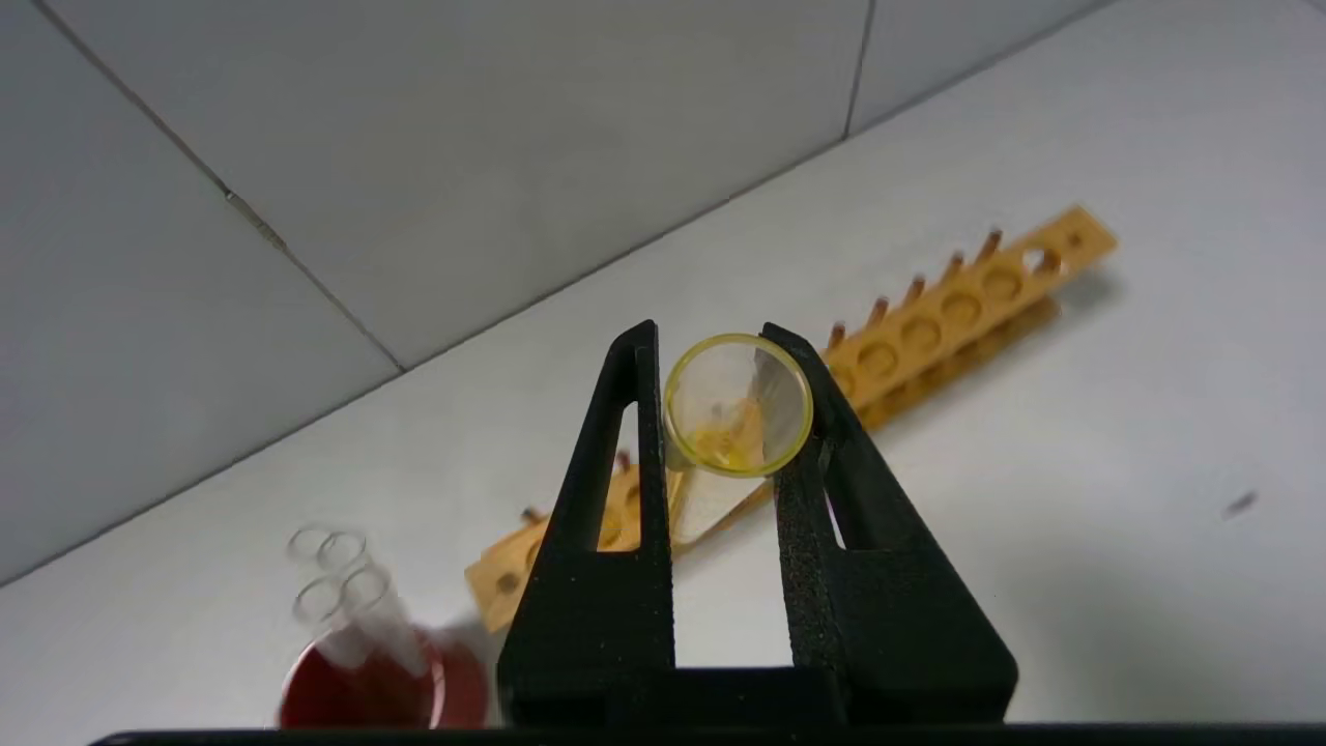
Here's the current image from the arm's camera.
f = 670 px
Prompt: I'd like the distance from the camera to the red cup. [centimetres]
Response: 33.2

